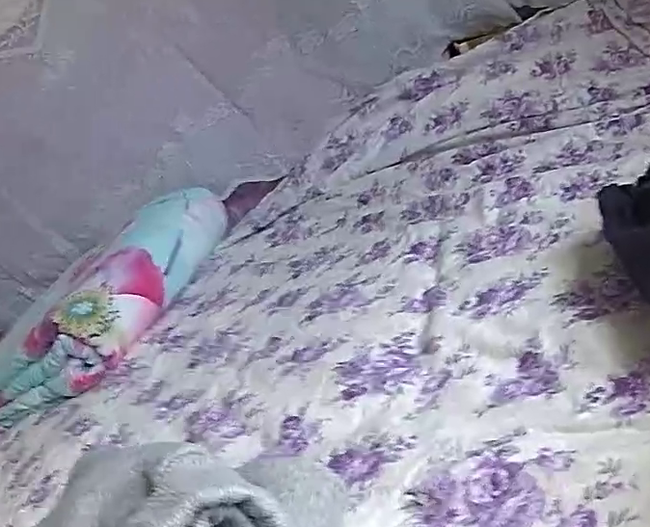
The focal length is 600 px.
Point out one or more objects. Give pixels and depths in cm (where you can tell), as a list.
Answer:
- lace headboard cover (163, 34)
- bedsheet (501, 381): 31.2 cm

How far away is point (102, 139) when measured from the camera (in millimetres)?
1051

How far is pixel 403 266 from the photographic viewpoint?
544 mm

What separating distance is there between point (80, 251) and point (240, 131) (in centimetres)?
43.9

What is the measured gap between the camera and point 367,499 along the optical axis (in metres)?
0.28

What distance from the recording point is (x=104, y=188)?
3.610ft

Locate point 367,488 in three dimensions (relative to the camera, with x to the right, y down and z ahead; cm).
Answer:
(2.2, 11.3, 28.4)

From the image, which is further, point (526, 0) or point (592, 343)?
point (526, 0)

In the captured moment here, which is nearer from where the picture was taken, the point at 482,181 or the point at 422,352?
the point at 422,352

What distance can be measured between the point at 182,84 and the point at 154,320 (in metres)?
0.43

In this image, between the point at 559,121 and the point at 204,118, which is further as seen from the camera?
the point at 204,118

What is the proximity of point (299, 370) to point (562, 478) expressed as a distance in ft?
0.84

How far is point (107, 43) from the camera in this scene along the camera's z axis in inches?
38.24

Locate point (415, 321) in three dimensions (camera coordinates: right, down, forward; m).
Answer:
(0.065, 0.041, 0.428)

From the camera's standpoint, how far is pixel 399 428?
31.9 centimetres

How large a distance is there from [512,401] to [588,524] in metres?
0.10

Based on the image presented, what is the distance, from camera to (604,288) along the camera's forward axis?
335 millimetres

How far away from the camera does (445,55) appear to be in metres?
0.83
